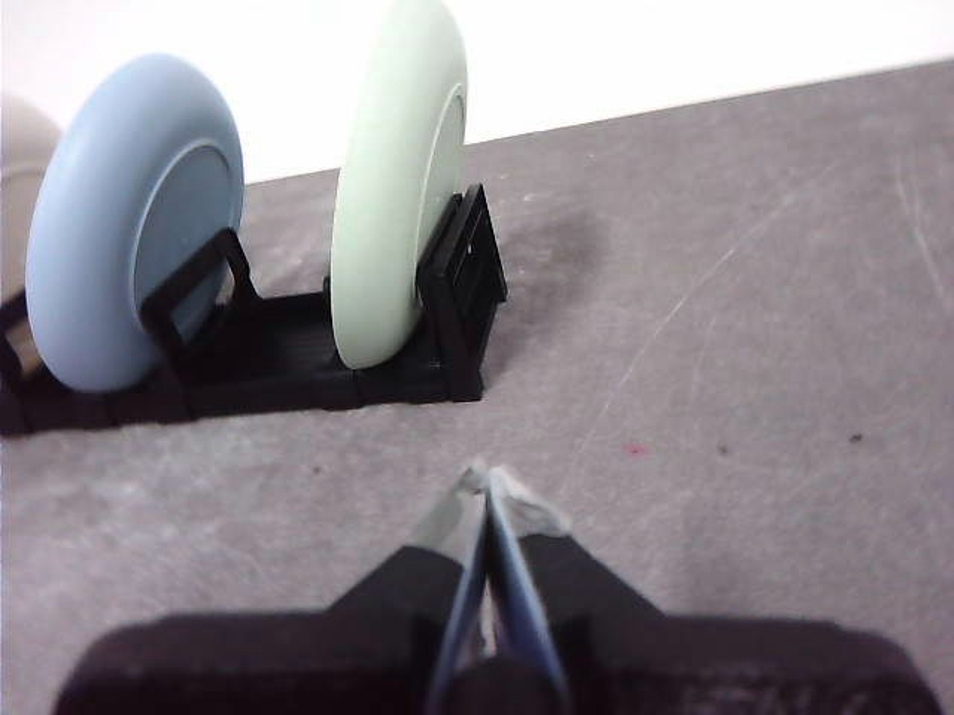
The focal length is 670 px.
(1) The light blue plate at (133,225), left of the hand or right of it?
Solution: Left.
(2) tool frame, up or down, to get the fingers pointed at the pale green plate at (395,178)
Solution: Up.
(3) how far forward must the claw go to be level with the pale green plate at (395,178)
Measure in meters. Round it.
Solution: 0.18 meters.
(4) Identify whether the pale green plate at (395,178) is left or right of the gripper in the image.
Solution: Left.
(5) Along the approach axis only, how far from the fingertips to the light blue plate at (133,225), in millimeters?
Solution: 222 millimeters.
